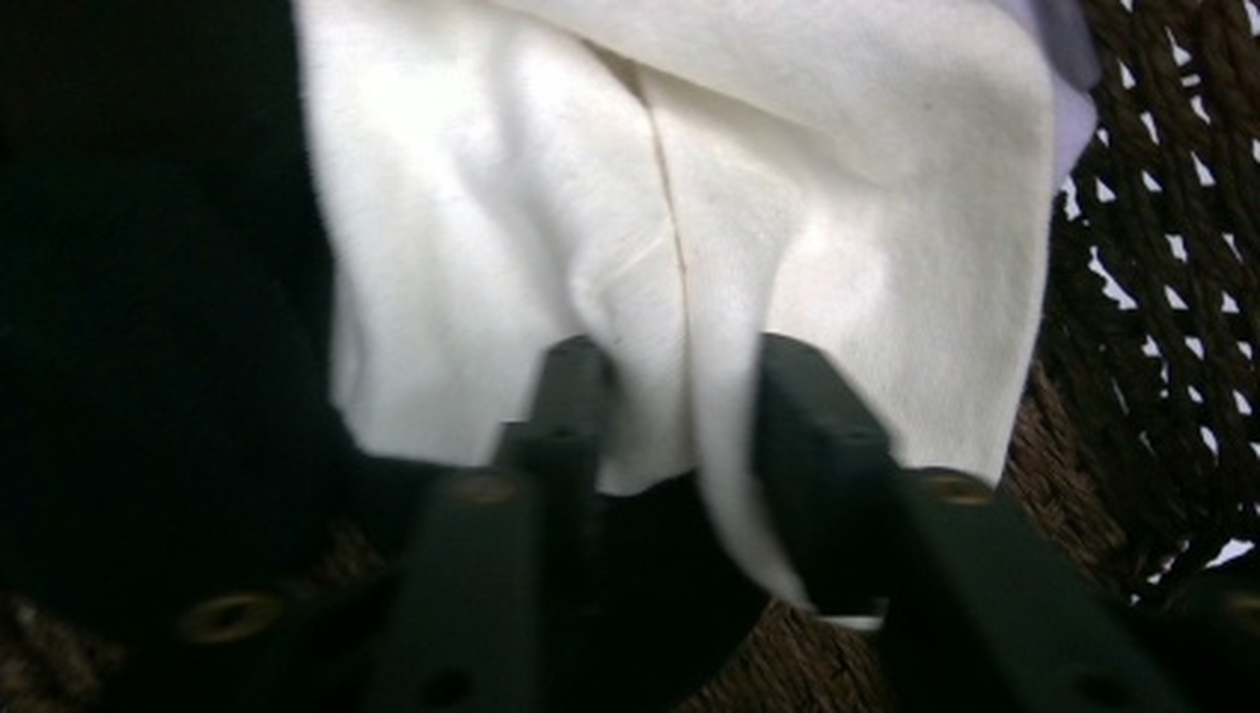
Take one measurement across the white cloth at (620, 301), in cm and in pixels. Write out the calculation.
Real size ≈ 12.0 cm
Opposite edges: (340, 301), (1038, 301)
Apparent size = 1038 - 340 = 698 px
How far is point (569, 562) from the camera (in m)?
0.076
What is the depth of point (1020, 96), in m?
0.098
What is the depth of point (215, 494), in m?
0.123
